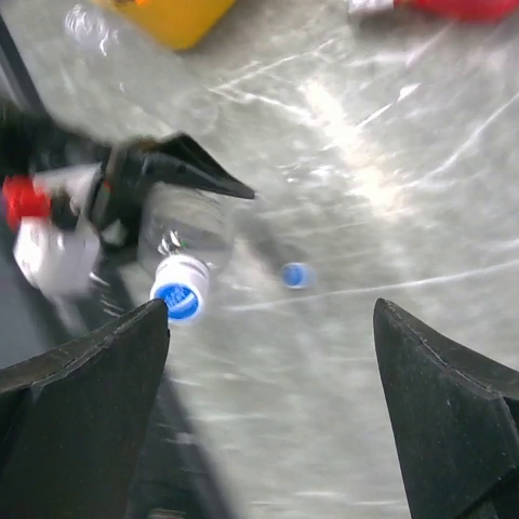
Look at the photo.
the blue cap at pixel (296, 276) left-right offset from the gripper axis: 1.7 centimeters right
the bottle at pixel (186, 233) side relative to gripper (left/right): left
the bottle at pixel (186, 233) axial distance ahead of gripper: 14.0 centimeters
